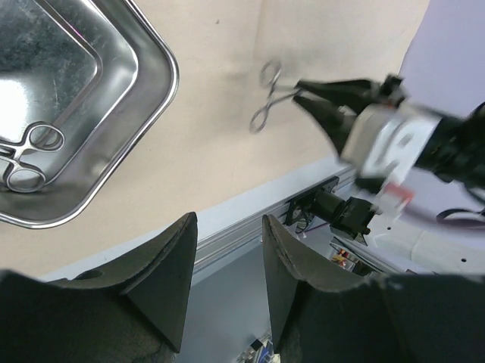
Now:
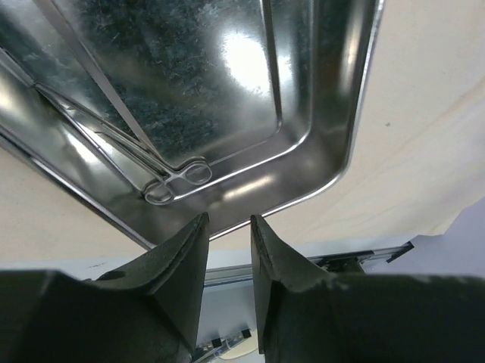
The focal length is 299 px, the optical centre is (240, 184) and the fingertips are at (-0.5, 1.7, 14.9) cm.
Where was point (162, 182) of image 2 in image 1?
[15, 163]
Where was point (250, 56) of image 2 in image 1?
out of view
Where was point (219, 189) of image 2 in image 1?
[91, 149]
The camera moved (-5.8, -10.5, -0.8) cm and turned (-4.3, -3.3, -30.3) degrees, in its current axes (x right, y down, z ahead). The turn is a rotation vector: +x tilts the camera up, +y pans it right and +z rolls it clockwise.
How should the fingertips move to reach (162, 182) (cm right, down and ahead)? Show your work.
Same point in image 1: (15, 163)
Lens distortion: small
With the camera's turn undone = (15, 163) rotated by (4.3, 3.3, 30.3) degrees = (81, 38)
Parallax in y = 38 - 182 = -144 px
Pixels from centre = 38 - 184 = -146 px
Depth = (focal length · move down - pixels from centre · move ahead) / parallax = (299 · (-10.5) - (-146) · (-0.8)) / (-144) = (-3139.5 - 116.8) / (-144) = -3256.3 / (-144) = 22.6 cm
Right of the camera = (x - centre x) · depth / focal length = (162 - 240) · 22.6 / 299 = -5.9 cm
Down from the camera = (y - centre y) · depth / focal length = (182 - 184) · 22.6 / 299 = -0.2 cm
Offset = (right, down, depth) - fingertips = (-5.9, -0.2, 22.6) - (-0.5, 1.7, 14.9) = (-5.4, -1.9, 7.7) cm
Between the fingers? no
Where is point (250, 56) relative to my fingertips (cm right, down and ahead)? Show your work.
Same point in image 1: out of view, so can't triangulate
Estimated depth ≈ 16.6 cm
Right of the camera = (x - centre x) · depth / focal length = (250 - 240) · 16.6 / 299 = 0.6 cm
Down from the camera = (y - centre y) · depth / focal length = (56 - 184) · 16.6 / 299 = -7.1 cm
Offset = (right, down, depth) - fingertips = (0.6, -7.1, 16.6) - (-0.5, 1.7, 14.9) = (1.1, -8.8, 1.7) cm
Between the fingers? no
